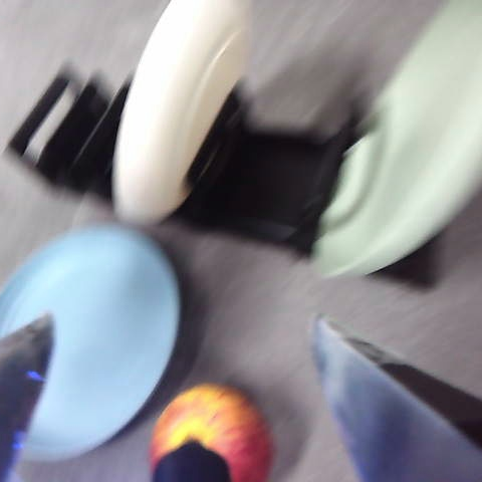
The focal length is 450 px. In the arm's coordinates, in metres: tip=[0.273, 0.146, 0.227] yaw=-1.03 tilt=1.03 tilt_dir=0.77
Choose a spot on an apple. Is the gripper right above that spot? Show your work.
Apple: at (212, 433)
Spot straight below the gripper: (294, 458)
Error right in the image ≈ -0.037 m
Error up in the image ≈ 0.005 m
Image right, in the arm's axes = (cos(yaw), sin(yaw)) = (cos(-1.03), sin(-1.03)) = (0.515, -0.857)
Image up, in the arm's axes = (-sin(yaw), cos(yaw)) = (0.857, 0.515)
Move = error right × image right + error up × image up = -0.037 × (0.515, -0.857) + 0.005 × (0.857, 0.515) = (-0.015, 0.034) m
New position = tip + move = (0.273, 0.146) + (-0.015, 0.034) = (0.258, 0.180) m
Length of the move = √((-0.015)² + 0.034²) = 0.037 m
Lined up (within 0.02 m)? 0.037 ≥ 0.02, so no
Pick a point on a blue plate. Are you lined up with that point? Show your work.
Blue plate: at (91, 325)
Spot straight below the gripper: (294, 458)
Error right in the image ≈ -0.163 m
Error up in the image ≈ 0.114 m
Image right, in the arm's axes = (cos(yaw), sin(yaw)) = (cos(-1.03), sin(-1.03)) = (0.515, -0.857)
Image up, in the arm's axes = (-sin(yaw), cos(yaw)) = (0.857, 0.515)
Move = error right × image right + error up × image up = -0.163 × (0.515, -0.857) + 0.114 × (0.857, 0.515) = (0.014, 0.198) m
New position = tip + move = (0.273, 0.146) + (0.014, 0.198) = (0.287, 0.344) m
Length of the move = √(0.014² + 0.198²) = 0.198 m
Lined up (within 0.02 m)? 0.198 ≥ 0.02, so no
